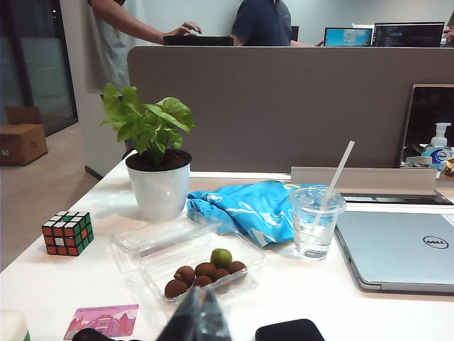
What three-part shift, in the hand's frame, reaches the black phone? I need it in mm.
right 95 millimetres, down 296 millimetres, forward 198 millimetres

